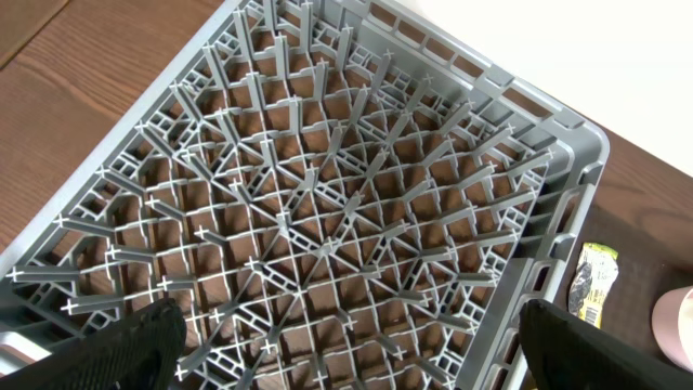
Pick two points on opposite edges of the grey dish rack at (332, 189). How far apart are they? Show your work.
Actual size ~ 58.6 cm
Opposite edges: (55, 194), (593, 194)
Size in the image = 593 - 55 = 538 px
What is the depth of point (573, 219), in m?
0.373
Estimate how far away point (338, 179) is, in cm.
43.5
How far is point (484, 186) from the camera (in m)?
0.462
